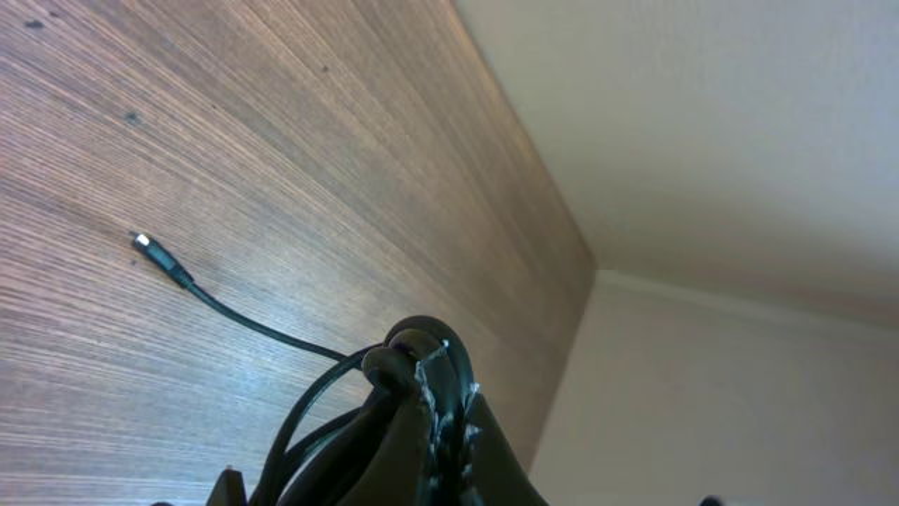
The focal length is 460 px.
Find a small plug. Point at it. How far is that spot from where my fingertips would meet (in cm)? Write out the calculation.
Where the fingertips would meet: pixel (445, 415), depth: about 9.5 cm
Small plug: pixel (145, 243), depth: about 27.0 cm
Ahead = object depth - fingertip depth = 27.0 - 9.5 = 17.5 cm
Right of the fingertips: about -18.1 cm
Down from the fingertips: about -4.0 cm
Distance = sqrt(ahead^2 + right^2 + down^2) = sqrt(17.5^2 + (-18.1)^2 + (-4.0)^2) = 25.5 cm
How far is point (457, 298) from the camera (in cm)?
54.9
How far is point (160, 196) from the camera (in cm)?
27.2
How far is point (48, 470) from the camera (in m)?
0.252
